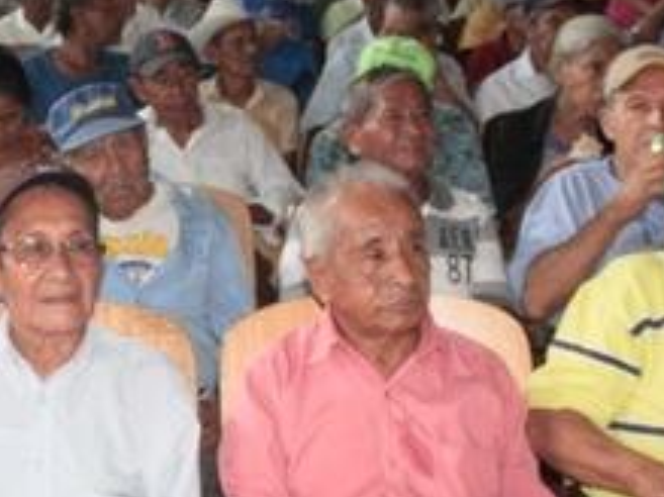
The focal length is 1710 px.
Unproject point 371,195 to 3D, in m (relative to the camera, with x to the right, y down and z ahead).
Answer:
(0.06, -0.08, 2.61)

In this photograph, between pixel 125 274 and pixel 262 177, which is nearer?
pixel 125 274

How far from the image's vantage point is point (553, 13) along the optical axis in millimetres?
5656

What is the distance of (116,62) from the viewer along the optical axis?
5584 mm

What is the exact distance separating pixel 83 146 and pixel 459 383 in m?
1.32

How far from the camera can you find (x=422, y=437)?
8.33 feet

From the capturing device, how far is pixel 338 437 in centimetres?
253

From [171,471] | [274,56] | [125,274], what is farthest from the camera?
[274,56]

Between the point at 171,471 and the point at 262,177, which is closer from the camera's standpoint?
the point at 171,471

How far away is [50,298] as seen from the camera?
2.48 m

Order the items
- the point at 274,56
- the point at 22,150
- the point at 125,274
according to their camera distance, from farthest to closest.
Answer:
the point at 274,56 → the point at 22,150 → the point at 125,274

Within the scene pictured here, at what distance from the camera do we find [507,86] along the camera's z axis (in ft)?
18.6

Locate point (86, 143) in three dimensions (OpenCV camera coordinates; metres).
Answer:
(-0.52, -0.22, 3.60)

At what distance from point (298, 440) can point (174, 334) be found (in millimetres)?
386

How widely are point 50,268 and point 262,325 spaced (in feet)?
1.59

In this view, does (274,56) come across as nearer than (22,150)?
No

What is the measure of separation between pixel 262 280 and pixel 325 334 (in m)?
1.91

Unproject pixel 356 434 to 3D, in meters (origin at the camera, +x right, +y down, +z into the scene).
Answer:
(0.03, 0.27, 2.53)

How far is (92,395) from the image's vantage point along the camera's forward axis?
251 centimetres

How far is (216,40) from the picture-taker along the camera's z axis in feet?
18.3

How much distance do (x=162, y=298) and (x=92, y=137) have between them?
14.7 inches

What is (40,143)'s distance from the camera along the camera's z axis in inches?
176

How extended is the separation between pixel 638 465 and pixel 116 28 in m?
3.40
